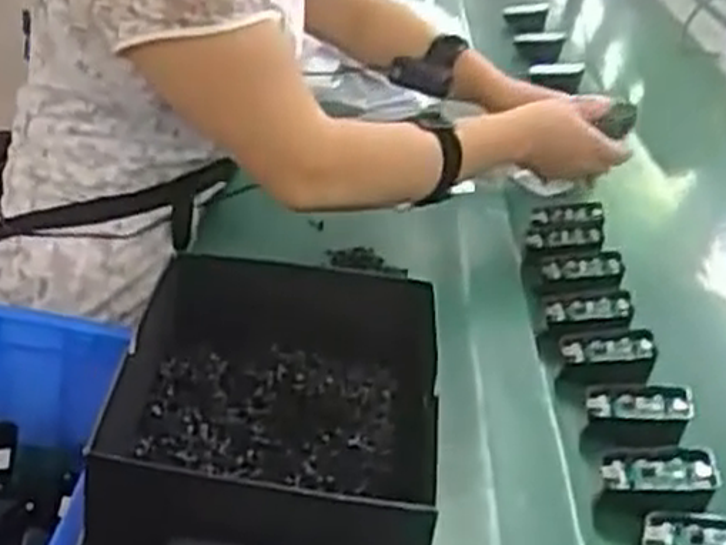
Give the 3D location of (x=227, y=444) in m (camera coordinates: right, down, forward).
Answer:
(-0.087, 0.111, 0.687)

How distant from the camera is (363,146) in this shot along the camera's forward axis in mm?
954

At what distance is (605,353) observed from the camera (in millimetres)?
869

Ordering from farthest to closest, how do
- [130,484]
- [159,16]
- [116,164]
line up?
[116,164], [159,16], [130,484]

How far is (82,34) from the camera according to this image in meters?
0.94

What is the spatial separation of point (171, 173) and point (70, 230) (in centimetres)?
11.3

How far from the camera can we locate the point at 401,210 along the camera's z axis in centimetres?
101.6

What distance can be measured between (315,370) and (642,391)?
0.807 feet

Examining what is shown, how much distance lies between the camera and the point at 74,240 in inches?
39.00

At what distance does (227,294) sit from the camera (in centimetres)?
76.2

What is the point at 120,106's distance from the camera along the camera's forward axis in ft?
3.13

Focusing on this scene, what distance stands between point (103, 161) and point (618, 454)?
51.9cm

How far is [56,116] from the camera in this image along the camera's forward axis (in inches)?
39.19

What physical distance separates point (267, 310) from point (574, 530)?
25.3cm

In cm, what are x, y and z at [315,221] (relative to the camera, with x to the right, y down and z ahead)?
(-4.4, -4.7, 100.4)

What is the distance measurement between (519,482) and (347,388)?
130 millimetres

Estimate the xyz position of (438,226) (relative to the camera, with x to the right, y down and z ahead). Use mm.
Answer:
(71, -44, 1051)

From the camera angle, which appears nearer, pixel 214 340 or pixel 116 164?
pixel 214 340

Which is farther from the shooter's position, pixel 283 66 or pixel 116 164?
pixel 116 164

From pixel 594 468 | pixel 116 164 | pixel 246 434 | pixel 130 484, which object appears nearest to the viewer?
pixel 130 484

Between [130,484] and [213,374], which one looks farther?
[213,374]

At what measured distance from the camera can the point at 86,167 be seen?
985 mm

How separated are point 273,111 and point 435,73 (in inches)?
15.29
